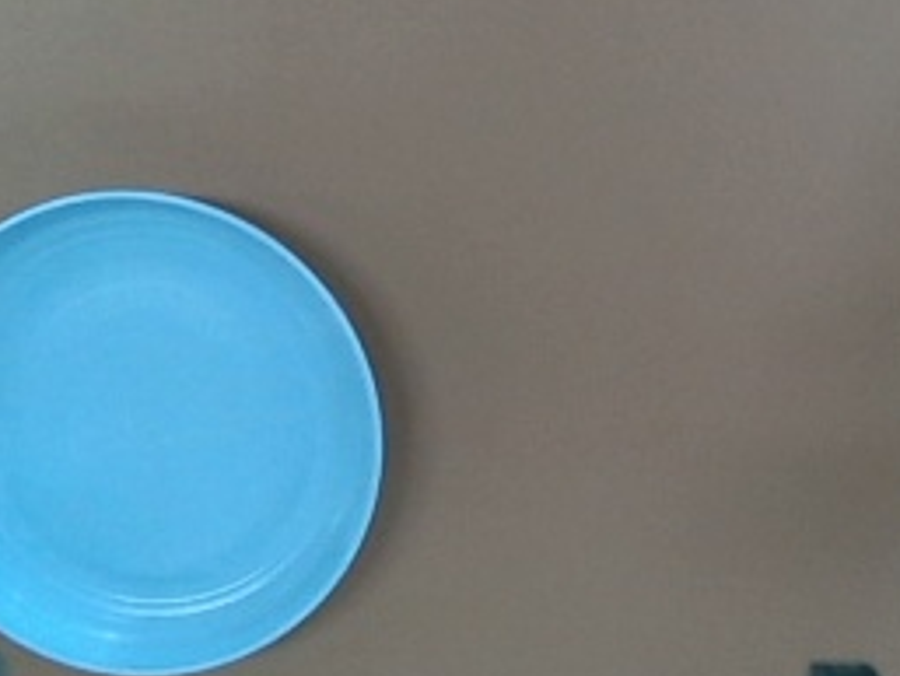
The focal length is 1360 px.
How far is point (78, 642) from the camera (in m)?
0.56
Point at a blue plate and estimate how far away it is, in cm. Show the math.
Location: (131, 404)
Edge pixels: (134, 194), (134, 674)
Size in the image = 674 − 194 = 480 px
Real size ≈ 19.8 cm
Depth = focal length × real size / size in the image = 1360 × 19.8 / 480 = 56.1 cm
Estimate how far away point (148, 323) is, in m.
0.55
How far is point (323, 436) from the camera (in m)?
0.55
